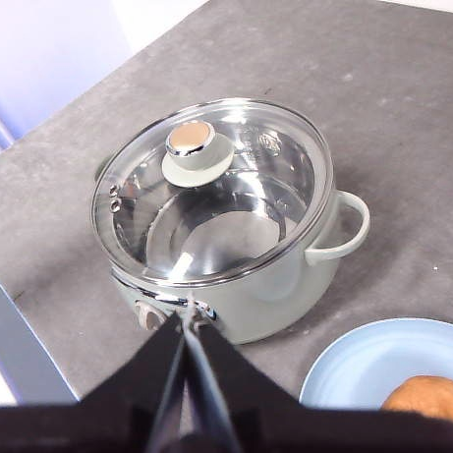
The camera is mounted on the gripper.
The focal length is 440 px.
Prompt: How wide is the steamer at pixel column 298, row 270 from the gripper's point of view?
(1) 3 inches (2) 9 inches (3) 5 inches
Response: 2

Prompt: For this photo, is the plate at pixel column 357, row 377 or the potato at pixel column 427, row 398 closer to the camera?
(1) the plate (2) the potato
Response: 2

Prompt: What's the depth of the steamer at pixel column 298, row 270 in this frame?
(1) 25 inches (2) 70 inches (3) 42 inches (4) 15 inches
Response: 4

